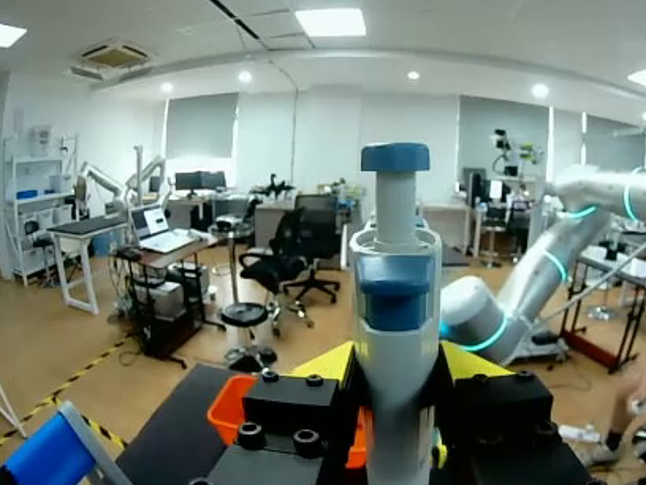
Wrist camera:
Question: For the log: distance between point (136,40) and point (269,83) in metres?
Answer: Just about 2.34 meters.

Question: Find how much deeper point (269,83) is than point (268,8) in this image. Give it in metres.
Answer: Around 2.30 meters deeper.

Question: Estimate how far from the lens point (136,40) is. Give it in metres.
Answer: Estimated at 2.73 meters.

Question: Which lies at a shorter distance from the camera: point (463,75) or point (483,244)?
Answer: Point (463,75) is nearer the lens.

